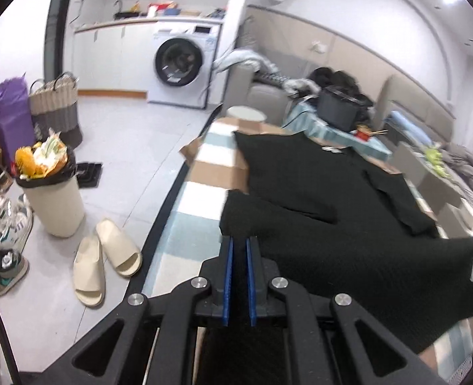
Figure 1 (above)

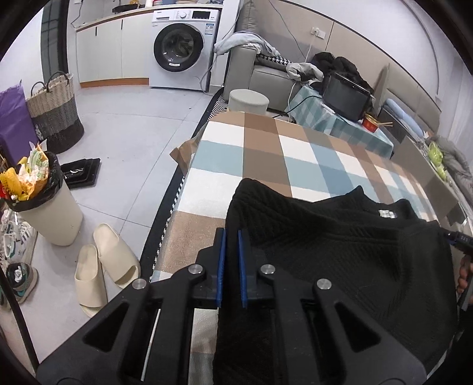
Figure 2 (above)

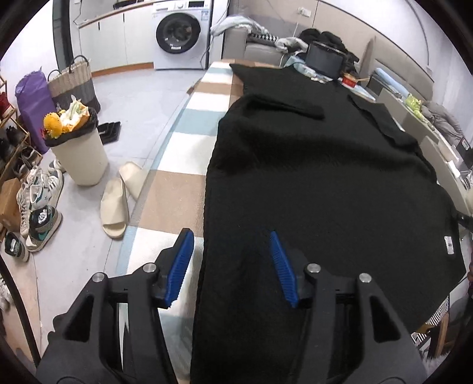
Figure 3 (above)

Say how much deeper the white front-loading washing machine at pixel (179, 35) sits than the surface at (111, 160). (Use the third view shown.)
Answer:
0.69 m.
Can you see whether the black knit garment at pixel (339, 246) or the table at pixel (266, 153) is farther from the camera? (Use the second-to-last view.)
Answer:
The table.
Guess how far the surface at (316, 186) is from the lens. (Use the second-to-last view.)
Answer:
0.29 m.
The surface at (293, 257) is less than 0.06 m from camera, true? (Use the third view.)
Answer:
No.
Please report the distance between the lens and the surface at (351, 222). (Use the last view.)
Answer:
0.16 m.
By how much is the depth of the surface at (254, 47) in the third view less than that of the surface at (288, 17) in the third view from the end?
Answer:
0.32 m.
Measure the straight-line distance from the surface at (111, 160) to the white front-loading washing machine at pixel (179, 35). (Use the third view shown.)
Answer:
1.88 m.
